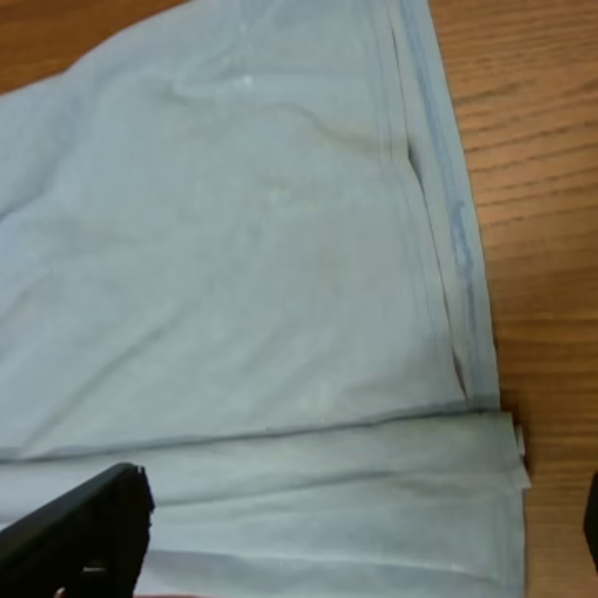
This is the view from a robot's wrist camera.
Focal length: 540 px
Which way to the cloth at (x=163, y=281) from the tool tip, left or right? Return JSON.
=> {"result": "left"}
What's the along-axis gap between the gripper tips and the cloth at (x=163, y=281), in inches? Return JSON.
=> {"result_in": 9.0}
